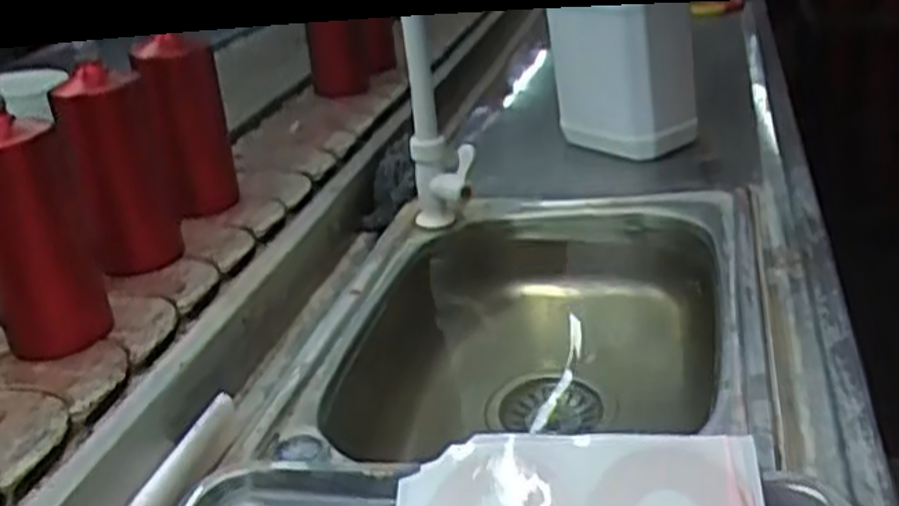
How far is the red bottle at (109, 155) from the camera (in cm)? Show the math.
Opposite edges: (87, 61), (148, 271)
True size ≈ 20.5 cm
Size in pixels = √((148 - 87)² + (271 - 61)²) = 219 px
Focal length ≈ 960 px
Distance from the camera = focal length × true size / size in pixels = 960 × 20.5 / 219 = 89.9 cm
